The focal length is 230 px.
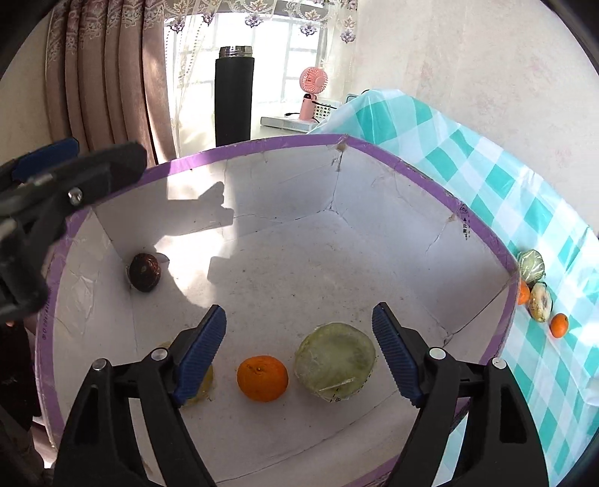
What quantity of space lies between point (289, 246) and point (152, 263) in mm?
161

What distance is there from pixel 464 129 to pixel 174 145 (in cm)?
74.1

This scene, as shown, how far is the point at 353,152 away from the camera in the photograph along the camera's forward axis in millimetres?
254

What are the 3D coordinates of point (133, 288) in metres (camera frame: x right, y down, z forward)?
(-0.192, 0.046, 0.211)

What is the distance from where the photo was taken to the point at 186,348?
72 mm

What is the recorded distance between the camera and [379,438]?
0.133 meters

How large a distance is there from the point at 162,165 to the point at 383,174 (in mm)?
229

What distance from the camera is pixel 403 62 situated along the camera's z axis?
535 mm

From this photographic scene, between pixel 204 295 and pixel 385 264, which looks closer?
pixel 204 295

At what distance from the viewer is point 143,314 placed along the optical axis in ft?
0.631

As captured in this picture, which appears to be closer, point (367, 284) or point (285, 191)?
point (367, 284)

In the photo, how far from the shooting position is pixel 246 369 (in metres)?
0.147

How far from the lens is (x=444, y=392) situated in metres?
0.049

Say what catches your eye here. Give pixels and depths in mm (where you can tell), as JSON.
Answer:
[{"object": "yellow-green wrapped fruit", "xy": [202, 386]}, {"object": "teal checked cloth", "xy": [524, 209]}, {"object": "black flask", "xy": [234, 97], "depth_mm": 300}, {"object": "wrapped pale green fruit", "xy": [335, 361], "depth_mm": 153}, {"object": "dark round fruit", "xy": [145, 273], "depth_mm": 206}]

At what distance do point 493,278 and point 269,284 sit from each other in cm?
21.7

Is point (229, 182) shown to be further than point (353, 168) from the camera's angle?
No

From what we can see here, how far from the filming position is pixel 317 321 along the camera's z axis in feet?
0.691

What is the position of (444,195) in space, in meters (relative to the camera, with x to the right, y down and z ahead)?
(0.137, -0.050, 0.185)
